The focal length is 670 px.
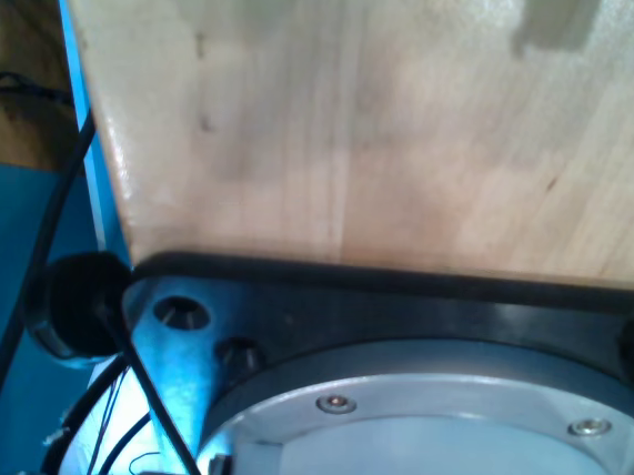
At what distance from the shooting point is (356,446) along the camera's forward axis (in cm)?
13.9

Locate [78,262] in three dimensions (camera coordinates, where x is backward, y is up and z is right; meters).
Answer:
(-0.146, -0.005, -0.051)

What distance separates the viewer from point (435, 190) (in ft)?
0.386

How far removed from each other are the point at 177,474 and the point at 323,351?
1.95 inches

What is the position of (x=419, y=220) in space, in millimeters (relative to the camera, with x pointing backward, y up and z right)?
(-123, 3, 19)

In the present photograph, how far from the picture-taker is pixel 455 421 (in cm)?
14.0

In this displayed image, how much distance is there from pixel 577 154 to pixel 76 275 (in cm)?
10.2

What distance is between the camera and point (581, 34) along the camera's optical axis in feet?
0.314

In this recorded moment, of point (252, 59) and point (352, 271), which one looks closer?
point (252, 59)

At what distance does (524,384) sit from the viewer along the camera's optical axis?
0.133 meters

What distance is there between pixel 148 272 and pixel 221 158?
3.2cm

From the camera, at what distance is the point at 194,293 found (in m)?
0.134

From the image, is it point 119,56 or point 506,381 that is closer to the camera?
point 119,56

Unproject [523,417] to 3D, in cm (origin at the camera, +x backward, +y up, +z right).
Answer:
(-14.2, -3.8, 4.3)

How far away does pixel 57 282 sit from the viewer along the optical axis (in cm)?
14.1

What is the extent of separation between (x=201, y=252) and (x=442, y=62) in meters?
0.060

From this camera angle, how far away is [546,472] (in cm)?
13.7

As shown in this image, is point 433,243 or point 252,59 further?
point 433,243

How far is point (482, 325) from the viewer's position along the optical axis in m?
0.134

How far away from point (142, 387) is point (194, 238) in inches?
1.38
